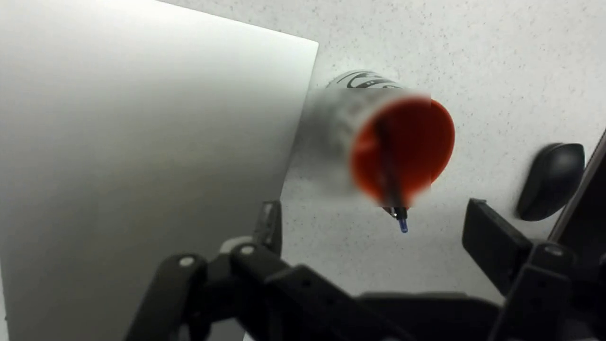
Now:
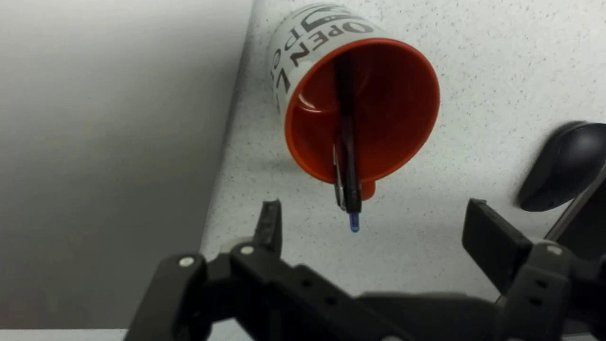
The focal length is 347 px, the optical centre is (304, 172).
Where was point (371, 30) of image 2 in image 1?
[404, 90]
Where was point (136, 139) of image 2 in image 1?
[221, 179]
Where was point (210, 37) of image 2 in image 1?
[280, 99]
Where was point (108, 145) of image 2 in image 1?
[200, 184]
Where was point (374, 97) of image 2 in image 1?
[399, 135]
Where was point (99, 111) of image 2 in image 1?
[196, 159]
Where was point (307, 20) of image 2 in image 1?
[352, 84]
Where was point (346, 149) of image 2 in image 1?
[390, 173]
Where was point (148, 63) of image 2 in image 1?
[235, 121]
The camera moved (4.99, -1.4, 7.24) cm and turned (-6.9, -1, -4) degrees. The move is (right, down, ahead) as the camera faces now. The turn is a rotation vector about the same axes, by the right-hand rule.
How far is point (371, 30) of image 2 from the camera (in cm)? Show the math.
In image 1: (404, 90)
Lens distortion: small
Corrected for the turn = (404, 90) rotated by (6.9, 1, 4) degrees = (422, 52)
Parallax in x = 422 - 371 = 51 px
Pixels from centre = 422 - 304 = 118 px
Depth = (focal length · move right - pixels from centre · move ahead) / parallax = (347 · 4.99 - 118 · 7.24) / 51 = (1731.53 - 854.32) / 51 = 877.21 / 51 = 17.2 cm
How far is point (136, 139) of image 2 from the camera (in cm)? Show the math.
In image 1: (221, 179)
Lens distortion: small
Corrected for the turn = (221, 179) rotated by (6.9, 1, 4) degrees = (228, 132)
Parallax in x = 228 - 136 = 92 px
Pixels from centre = 228 - 304 = -76 px
Depth = (focal length · move right - pixels from centre · move ahead) / parallax = (347 · 4.99 - (-76) · 7.24) / 92 = (1731.53 - (-550.24)) / 92 = 2281.77 / 92 = 24.8 cm
